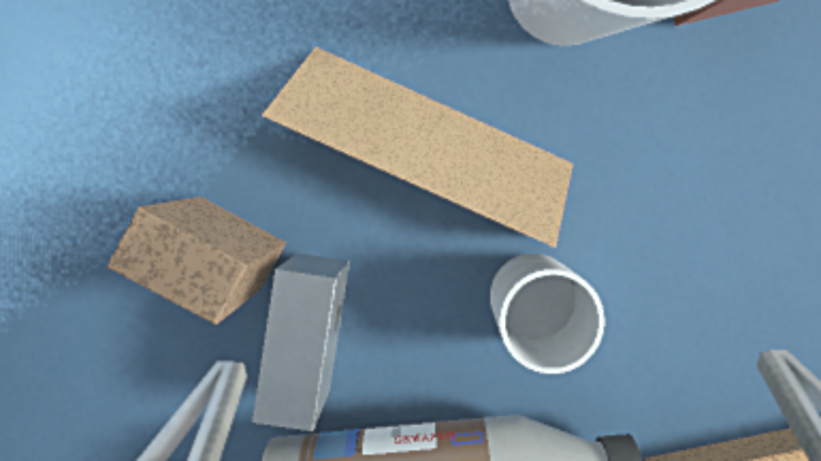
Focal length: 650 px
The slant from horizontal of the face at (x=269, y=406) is 0°.
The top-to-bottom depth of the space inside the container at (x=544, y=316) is 39 millimetres.
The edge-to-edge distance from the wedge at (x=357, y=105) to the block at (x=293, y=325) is 45 millimetres.
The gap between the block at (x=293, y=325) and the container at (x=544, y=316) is 65 millimetres.
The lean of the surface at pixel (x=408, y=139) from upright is 45°.
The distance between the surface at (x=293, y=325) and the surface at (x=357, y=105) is 93 millimetres.
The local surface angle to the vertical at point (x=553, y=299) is 90°.
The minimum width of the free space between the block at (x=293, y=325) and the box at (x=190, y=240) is 7 millimetres.
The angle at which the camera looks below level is 83°.
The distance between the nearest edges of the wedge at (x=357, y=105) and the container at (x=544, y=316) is 7 millimetres.
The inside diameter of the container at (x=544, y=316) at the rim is 36 millimetres.
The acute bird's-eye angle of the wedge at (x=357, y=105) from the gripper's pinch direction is 26°.
